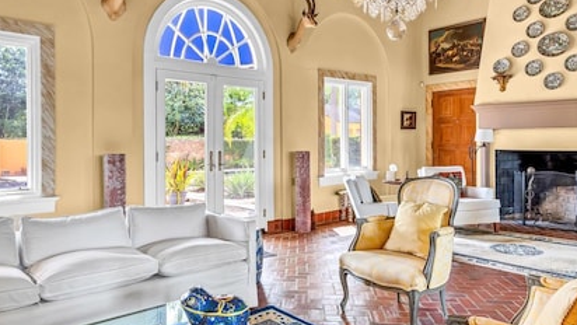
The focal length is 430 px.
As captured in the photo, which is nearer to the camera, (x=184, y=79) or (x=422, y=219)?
(x=422, y=219)

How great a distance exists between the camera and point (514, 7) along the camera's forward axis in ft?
21.3

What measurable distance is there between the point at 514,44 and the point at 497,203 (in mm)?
2468

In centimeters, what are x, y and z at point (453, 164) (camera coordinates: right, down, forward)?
(308, 3, 807)

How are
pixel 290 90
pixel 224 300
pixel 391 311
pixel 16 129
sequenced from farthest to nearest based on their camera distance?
pixel 290 90 > pixel 16 129 > pixel 391 311 > pixel 224 300

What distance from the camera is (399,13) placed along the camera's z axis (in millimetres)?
4189

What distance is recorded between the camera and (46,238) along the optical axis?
9.97 feet

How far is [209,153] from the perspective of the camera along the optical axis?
5.54m

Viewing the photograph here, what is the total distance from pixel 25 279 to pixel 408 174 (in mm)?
6651

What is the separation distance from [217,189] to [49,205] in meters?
2.01

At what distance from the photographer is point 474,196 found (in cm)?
619

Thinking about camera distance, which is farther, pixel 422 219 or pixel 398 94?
pixel 398 94

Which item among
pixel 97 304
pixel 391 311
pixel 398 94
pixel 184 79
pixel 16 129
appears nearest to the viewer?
pixel 97 304

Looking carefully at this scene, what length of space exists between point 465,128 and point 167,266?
6455mm

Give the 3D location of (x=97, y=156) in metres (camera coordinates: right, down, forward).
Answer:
(-1.98, -0.07, 4.47)

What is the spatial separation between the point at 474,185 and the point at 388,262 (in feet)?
18.0

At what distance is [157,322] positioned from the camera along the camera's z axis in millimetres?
2333

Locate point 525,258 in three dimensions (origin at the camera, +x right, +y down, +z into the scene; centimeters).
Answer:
(263, 106, 482)

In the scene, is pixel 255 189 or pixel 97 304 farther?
pixel 255 189

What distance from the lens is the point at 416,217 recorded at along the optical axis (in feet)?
10.8

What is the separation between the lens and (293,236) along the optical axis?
19.7 feet

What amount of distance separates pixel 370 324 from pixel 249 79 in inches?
146

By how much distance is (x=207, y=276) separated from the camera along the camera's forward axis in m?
3.27
